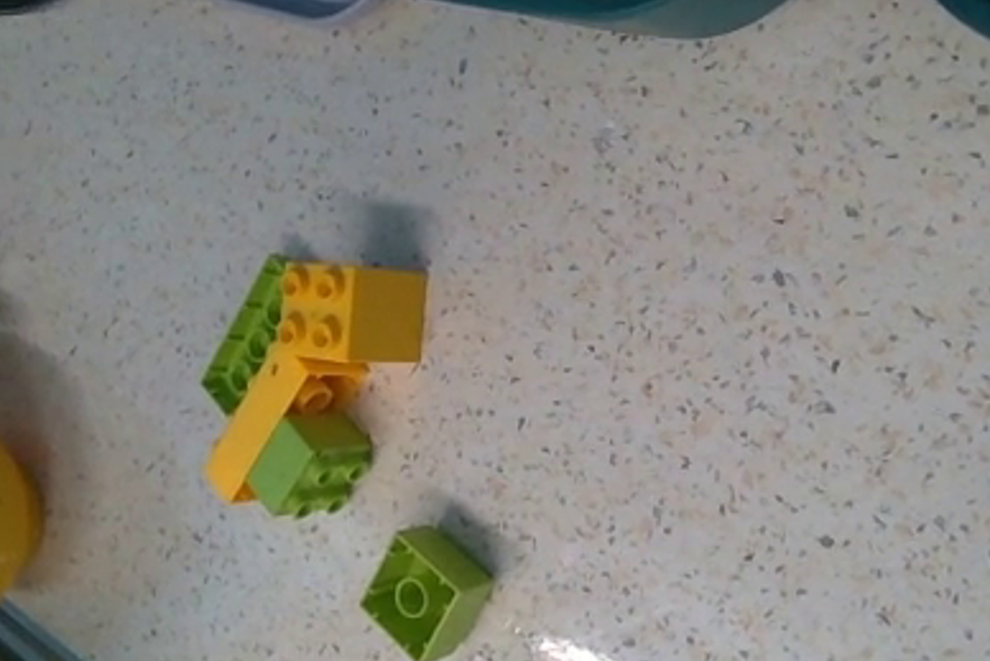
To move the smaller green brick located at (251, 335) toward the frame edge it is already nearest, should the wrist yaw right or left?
right

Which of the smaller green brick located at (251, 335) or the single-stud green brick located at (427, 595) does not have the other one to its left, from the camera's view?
the smaller green brick

